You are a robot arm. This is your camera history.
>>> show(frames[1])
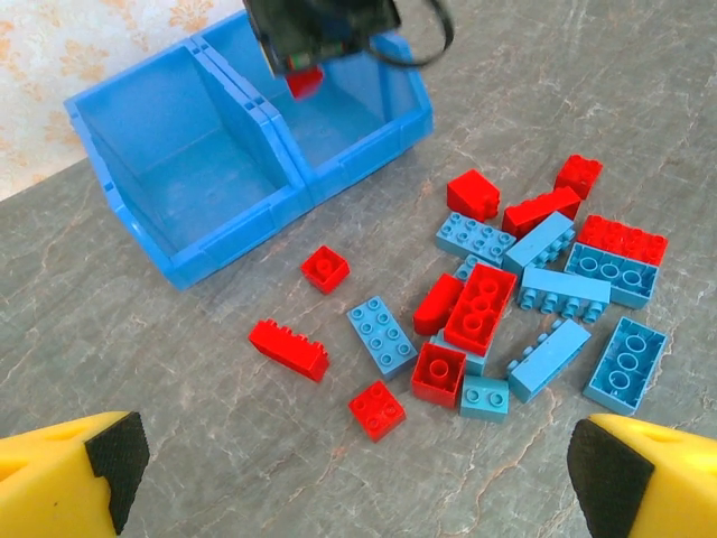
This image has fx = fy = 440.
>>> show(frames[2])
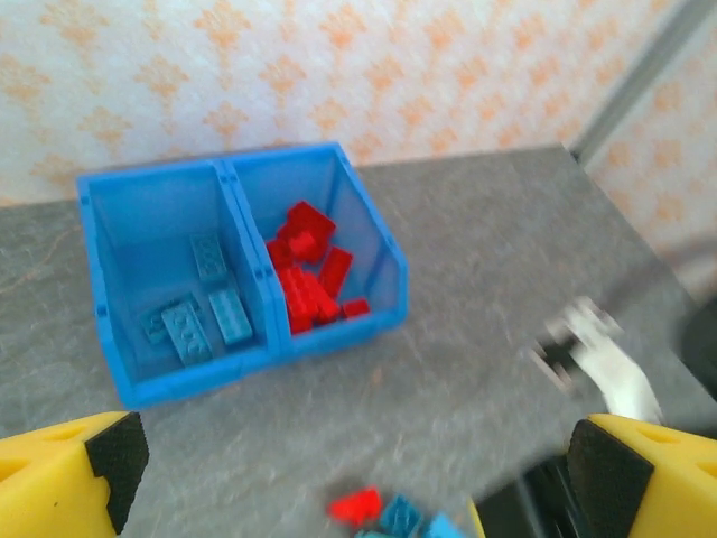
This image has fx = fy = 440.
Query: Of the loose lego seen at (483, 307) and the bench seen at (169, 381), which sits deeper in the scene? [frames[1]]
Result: bench
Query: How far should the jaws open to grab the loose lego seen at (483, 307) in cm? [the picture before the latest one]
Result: 3.4
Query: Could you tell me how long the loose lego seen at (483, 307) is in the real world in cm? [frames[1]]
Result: 6.7
